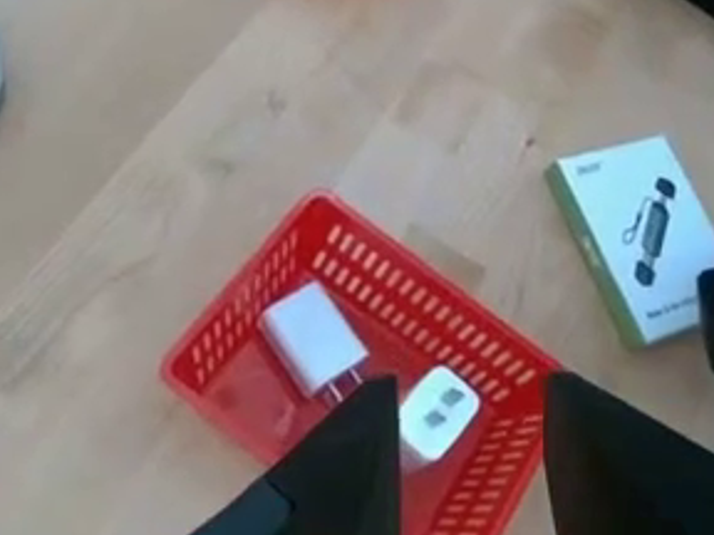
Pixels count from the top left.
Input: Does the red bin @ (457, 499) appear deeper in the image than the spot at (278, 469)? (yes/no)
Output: Yes
